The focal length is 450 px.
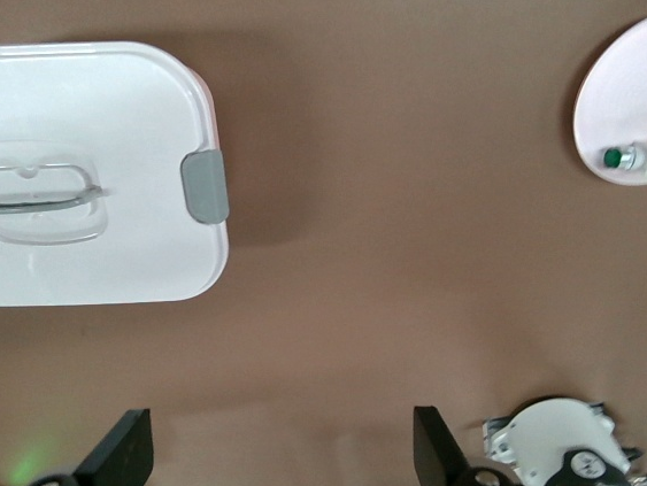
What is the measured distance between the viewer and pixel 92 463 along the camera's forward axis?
0.370 feet

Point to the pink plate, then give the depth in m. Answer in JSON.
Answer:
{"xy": [632, 100], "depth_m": 0.509}

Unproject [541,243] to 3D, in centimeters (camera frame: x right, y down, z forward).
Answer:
(28.6, 0.0, 58.8)

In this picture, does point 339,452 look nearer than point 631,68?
No

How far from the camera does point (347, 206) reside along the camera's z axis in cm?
56.4

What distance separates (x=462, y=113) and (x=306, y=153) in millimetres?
186

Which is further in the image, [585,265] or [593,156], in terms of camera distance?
[585,265]

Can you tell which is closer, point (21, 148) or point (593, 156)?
point (21, 148)

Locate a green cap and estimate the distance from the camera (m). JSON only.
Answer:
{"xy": [613, 157], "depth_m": 0.520}

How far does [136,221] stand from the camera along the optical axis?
40.2 centimetres

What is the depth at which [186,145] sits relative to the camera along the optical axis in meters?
0.373

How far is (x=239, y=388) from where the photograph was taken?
2.272 ft

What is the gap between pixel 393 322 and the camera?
0.640m

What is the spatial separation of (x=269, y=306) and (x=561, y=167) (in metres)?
0.415

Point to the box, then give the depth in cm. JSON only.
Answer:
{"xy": [74, 170], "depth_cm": 38.1}

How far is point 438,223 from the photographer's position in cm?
57.5

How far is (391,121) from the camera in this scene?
20.47 inches

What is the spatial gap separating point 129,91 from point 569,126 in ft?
1.556

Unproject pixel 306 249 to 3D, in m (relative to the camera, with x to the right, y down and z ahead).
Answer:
(-0.023, 0.010, 0.590)

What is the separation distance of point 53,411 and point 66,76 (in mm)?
603
